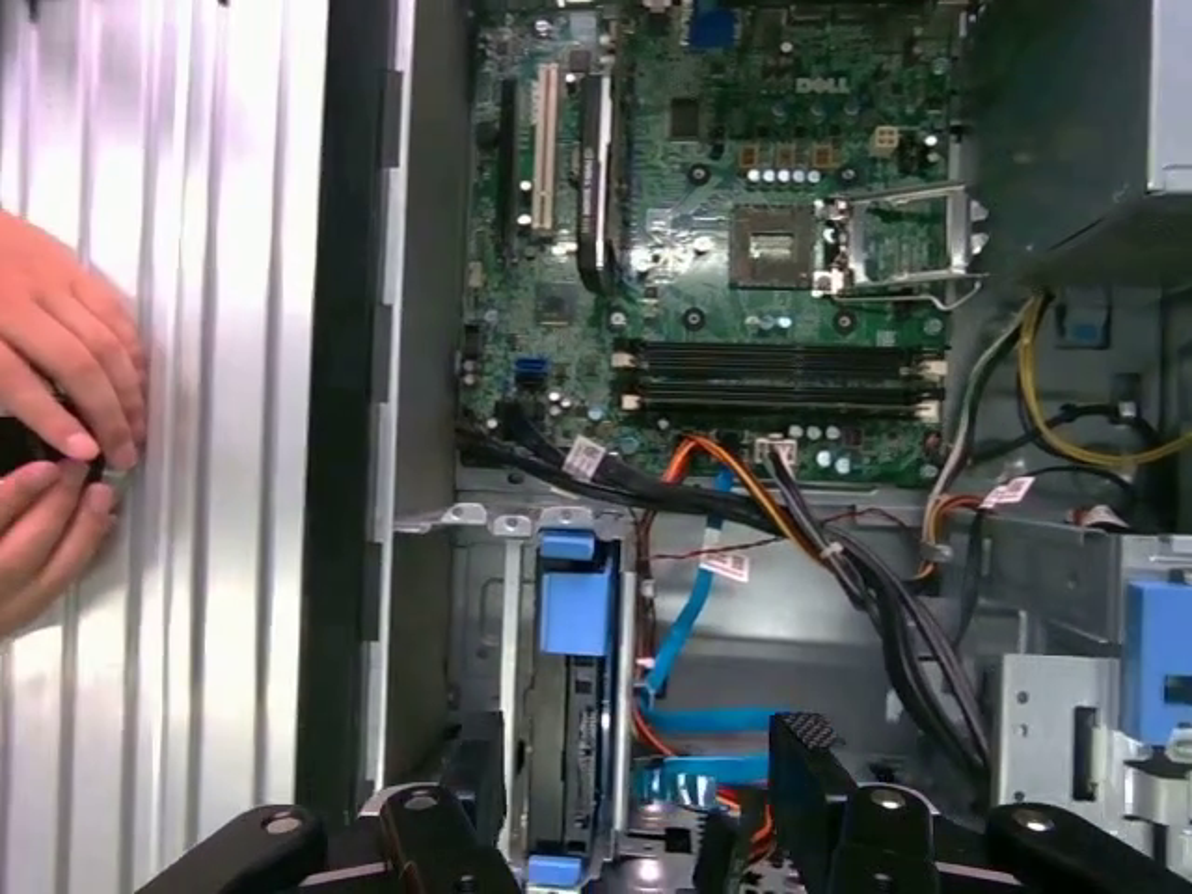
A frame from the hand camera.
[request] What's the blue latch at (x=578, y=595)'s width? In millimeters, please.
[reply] 23 mm
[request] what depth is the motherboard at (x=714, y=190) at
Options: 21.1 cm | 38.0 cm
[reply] 38.0 cm
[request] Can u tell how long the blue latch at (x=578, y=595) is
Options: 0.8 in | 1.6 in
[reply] 1.6 in
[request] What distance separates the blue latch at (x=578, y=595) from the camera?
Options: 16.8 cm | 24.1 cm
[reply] 24.1 cm
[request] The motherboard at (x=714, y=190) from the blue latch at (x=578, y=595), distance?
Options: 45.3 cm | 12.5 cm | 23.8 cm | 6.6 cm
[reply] 23.8 cm
